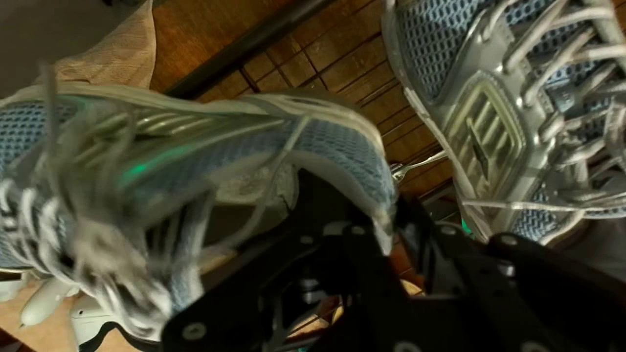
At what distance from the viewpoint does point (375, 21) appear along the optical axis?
50.5cm

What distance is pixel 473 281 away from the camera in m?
0.093

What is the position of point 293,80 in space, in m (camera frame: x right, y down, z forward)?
(-0.034, -0.145, 0.534)

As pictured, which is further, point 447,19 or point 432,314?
point 447,19

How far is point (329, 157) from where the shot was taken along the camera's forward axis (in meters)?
0.151

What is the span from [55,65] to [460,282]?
60.9cm

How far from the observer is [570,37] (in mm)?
153

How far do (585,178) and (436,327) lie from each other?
11.5cm

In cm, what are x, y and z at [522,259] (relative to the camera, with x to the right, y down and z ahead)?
(6.4, 2.5, 11.2)

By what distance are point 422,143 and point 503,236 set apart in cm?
49.2

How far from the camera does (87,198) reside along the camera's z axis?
0.138 metres

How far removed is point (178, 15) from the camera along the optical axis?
0.487 meters

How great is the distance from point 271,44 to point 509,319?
19.0 centimetres

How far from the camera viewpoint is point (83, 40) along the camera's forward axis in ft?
1.708

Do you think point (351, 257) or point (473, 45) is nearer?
point (351, 257)

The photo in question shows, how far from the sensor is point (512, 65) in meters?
0.160

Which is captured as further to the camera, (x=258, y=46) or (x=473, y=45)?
(x=258, y=46)

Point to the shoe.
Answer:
[219,142]
